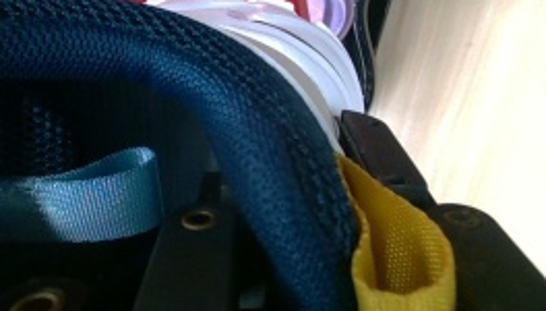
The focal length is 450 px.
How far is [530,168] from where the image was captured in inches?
17.93

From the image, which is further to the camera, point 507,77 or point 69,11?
point 507,77

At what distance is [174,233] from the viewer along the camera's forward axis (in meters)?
0.072

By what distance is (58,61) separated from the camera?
73 millimetres

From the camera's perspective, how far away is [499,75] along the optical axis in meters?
0.443

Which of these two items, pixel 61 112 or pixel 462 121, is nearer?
pixel 61 112

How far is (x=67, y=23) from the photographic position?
0.234 ft

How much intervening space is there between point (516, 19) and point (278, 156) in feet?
1.457

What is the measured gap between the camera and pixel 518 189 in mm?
464

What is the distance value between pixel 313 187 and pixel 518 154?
45.2cm

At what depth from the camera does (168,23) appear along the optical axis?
0.075 m

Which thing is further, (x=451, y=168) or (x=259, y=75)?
(x=451, y=168)

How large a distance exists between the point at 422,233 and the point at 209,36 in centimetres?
4.7

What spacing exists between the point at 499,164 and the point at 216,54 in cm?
45.8

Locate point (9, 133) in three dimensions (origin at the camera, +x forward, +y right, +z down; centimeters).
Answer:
(9.0, -5.4, -0.4)

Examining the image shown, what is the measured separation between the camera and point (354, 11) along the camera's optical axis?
360 mm

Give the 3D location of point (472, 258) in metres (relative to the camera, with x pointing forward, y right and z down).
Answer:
(0.068, 0.029, 0.015)

